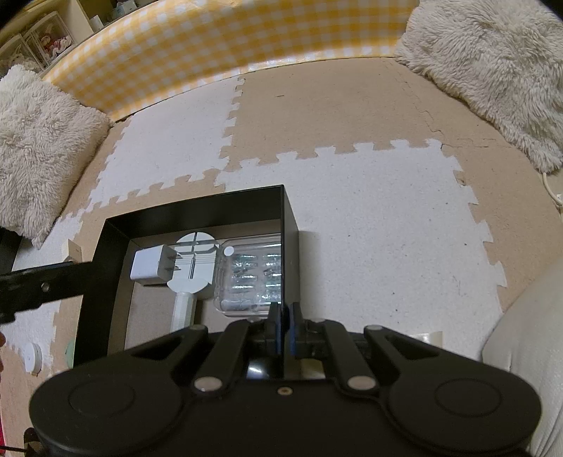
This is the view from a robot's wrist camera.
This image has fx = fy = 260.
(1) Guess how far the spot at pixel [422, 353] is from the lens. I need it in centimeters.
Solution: 6.9cm
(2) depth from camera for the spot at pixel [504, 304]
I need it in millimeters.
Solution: 178mm
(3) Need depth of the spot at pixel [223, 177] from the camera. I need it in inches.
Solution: 12.6in
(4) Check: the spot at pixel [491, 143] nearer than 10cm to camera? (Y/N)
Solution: N
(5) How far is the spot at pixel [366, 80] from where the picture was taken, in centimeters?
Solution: 37.0cm
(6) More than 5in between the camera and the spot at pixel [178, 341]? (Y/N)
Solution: N
